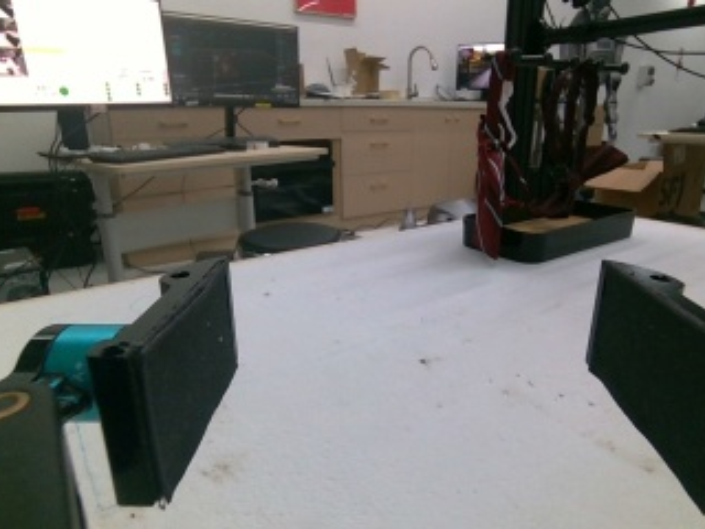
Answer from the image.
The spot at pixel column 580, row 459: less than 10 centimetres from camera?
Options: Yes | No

No

